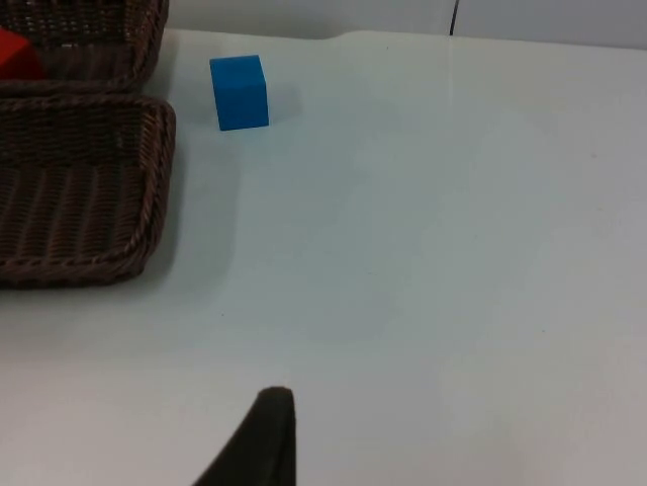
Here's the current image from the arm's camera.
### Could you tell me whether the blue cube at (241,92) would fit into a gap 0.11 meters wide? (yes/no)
yes

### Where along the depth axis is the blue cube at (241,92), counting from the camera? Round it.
about 0.58 meters

